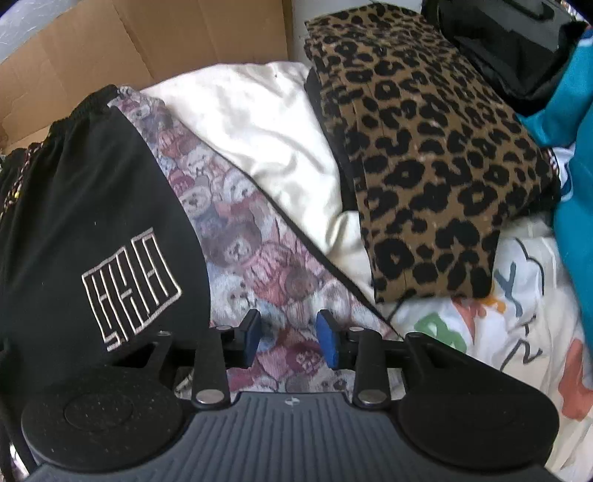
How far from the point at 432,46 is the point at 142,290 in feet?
1.270

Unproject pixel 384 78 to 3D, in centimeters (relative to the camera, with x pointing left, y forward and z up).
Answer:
(-7.4, 18.4, 14.2)

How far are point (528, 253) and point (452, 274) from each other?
0.354 ft

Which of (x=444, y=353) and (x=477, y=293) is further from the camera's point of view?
(x=477, y=293)

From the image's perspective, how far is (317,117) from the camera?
0.250 meters

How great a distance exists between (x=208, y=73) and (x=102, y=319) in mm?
328

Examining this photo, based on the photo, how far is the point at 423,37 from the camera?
230 mm

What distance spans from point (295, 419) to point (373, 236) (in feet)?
0.479

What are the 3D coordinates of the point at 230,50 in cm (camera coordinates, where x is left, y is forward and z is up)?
(9.4, 31.5, 29.3)

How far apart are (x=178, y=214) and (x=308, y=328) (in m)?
0.140

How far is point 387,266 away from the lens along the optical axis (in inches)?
6.46

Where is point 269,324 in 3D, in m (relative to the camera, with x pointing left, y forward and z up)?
(0.016, 0.166, -0.046)

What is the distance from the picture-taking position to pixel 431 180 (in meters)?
0.173

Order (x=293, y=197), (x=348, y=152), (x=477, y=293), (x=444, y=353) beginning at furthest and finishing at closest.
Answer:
(x=293, y=197) → (x=348, y=152) → (x=477, y=293) → (x=444, y=353)

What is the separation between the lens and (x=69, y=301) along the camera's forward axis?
18.0 centimetres

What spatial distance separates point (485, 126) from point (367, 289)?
17.7cm

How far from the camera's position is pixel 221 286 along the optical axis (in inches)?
7.22

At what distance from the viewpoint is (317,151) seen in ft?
0.772

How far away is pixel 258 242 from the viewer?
0.191m

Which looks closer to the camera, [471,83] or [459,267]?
[459,267]

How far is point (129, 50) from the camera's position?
0.935 feet

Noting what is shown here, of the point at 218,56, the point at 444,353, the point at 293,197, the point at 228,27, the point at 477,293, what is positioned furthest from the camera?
the point at 218,56
